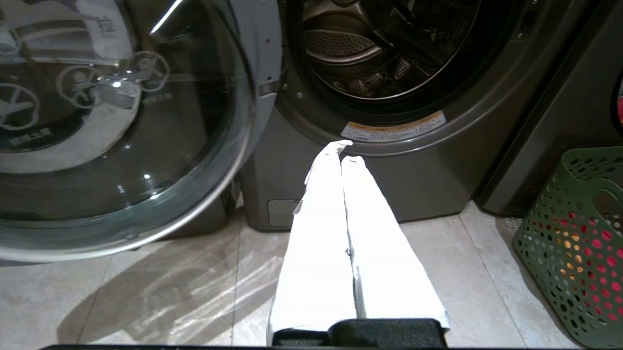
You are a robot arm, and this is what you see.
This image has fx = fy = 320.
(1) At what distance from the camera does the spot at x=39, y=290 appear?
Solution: Roughly 77.3cm.
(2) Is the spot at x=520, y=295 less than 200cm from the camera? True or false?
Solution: true
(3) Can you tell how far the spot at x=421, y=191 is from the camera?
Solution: I'd estimate 86.5cm.
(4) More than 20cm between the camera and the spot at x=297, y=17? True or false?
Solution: true
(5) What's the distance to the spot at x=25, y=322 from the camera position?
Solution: The depth is 71.8cm.
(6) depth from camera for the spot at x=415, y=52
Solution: Close to 100.7cm.
